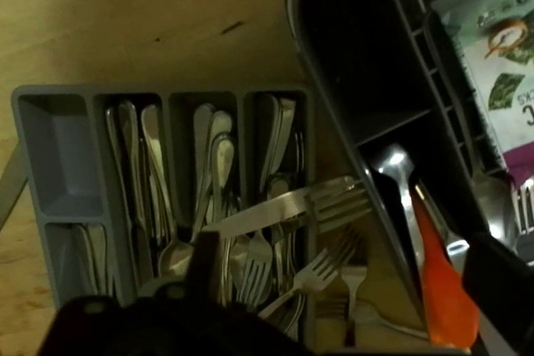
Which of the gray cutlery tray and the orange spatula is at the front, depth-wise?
orange spatula
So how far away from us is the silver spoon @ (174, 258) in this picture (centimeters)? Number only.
42.9
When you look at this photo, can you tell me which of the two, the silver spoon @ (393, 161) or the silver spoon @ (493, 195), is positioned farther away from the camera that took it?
silver spoon @ (493, 195)
